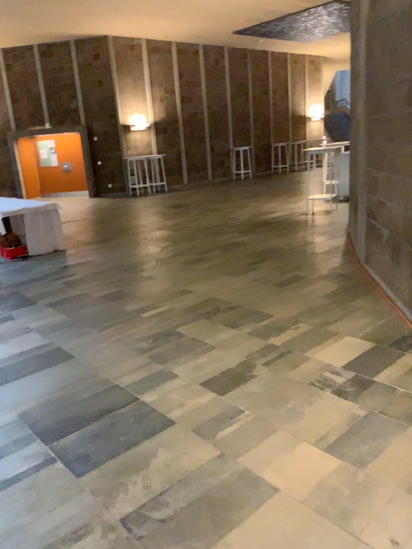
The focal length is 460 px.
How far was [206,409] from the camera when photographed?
2.62 metres

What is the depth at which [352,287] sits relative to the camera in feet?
14.5

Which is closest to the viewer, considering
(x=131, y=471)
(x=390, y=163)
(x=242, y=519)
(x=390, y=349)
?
(x=242, y=519)

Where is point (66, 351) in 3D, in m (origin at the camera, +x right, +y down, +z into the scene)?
(-1.06, 0.64, 3.51)

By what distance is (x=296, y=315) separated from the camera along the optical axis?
3.88 meters

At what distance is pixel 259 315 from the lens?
3.94m

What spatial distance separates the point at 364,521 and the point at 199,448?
0.83m

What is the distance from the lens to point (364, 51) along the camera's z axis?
14.5ft

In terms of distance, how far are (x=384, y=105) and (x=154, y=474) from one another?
132 inches

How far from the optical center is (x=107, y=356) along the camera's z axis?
3.38 m

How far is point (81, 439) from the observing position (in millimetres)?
2420

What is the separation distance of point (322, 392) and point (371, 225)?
90.0 inches

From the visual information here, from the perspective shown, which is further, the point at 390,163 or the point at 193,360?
the point at 390,163

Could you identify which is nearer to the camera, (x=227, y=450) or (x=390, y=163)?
(x=227, y=450)

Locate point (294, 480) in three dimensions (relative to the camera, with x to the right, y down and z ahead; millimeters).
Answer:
(392, 935, 2020)

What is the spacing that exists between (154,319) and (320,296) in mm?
1547

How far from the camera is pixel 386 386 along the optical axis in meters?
2.70

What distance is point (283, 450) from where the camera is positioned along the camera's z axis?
2221 millimetres

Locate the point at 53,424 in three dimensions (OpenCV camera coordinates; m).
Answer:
(-0.85, 0.88, 2.58)

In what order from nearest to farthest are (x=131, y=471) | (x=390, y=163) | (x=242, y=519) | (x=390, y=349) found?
(x=242, y=519)
(x=131, y=471)
(x=390, y=349)
(x=390, y=163)

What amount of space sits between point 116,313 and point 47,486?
7.24ft

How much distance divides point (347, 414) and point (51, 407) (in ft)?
5.63
